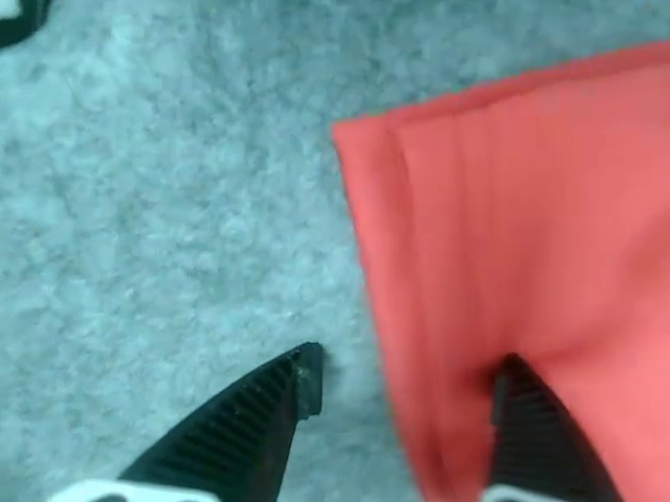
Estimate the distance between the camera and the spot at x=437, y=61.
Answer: 91 millimeters, roughly.
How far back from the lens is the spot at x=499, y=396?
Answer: Maybe 109 millimeters.
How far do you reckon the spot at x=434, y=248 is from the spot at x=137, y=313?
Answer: Best guess: 71 millimeters.
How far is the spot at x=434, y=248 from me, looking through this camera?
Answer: 108 millimeters.
